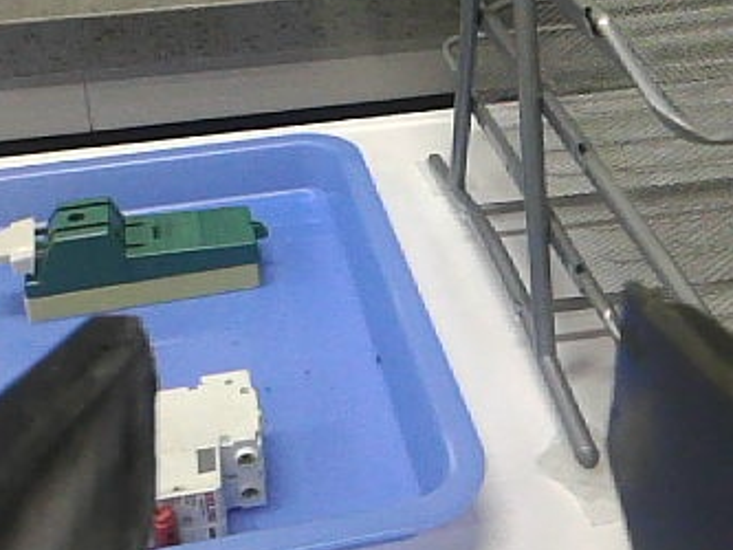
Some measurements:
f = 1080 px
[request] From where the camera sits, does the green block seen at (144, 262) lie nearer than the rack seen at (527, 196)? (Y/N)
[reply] N
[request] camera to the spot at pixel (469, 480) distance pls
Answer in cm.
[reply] Roughly 42 centimeters.
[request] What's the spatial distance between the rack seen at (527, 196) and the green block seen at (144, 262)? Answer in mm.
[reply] Roughly 204 millimeters.
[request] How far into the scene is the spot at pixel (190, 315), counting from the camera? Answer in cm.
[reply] Maybe 56 centimeters.
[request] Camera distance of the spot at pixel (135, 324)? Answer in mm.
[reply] That's 111 millimeters.
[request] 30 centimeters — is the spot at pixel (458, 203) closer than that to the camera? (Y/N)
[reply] N
